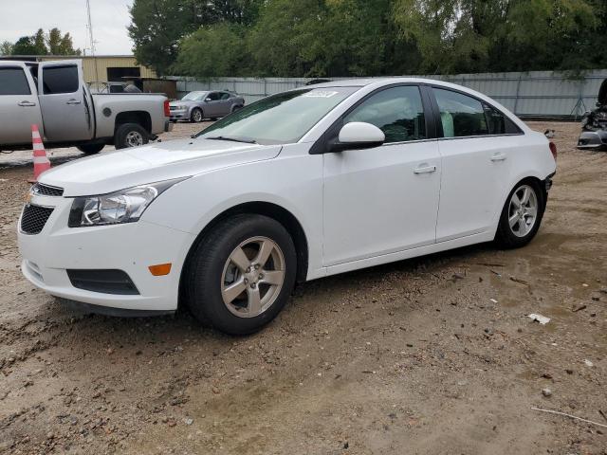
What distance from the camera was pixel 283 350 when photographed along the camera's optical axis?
10.4ft

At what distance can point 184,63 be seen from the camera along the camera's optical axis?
44.6 metres

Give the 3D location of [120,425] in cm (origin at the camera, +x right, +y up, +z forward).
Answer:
(-87, -94, 249)

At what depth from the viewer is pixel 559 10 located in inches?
946

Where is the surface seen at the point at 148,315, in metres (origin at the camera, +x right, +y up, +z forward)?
(-0.88, -0.50, 2.97)

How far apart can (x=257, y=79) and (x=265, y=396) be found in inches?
1433

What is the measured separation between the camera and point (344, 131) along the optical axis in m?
3.42

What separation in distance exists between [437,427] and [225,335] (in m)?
1.42

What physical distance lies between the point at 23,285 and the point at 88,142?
23.9ft

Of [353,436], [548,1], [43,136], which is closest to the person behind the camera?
[353,436]

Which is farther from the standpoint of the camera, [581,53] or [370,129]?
[581,53]

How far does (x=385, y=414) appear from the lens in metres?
2.56

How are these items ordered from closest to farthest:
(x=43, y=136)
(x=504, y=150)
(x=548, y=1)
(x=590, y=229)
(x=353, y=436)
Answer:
1. (x=353, y=436)
2. (x=504, y=150)
3. (x=590, y=229)
4. (x=43, y=136)
5. (x=548, y=1)

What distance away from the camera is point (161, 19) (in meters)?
54.4

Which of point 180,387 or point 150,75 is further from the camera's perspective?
point 150,75

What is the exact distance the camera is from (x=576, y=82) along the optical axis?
24.0 metres

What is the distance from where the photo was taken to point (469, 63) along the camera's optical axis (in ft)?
91.4

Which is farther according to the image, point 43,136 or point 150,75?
point 150,75

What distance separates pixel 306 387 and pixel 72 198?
5.50 feet

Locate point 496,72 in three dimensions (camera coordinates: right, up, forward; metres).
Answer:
(10.19, 8.19, 27.62)

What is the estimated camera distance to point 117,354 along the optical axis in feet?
10.2

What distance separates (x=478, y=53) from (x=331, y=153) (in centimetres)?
2582

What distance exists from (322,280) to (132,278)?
1.82 m
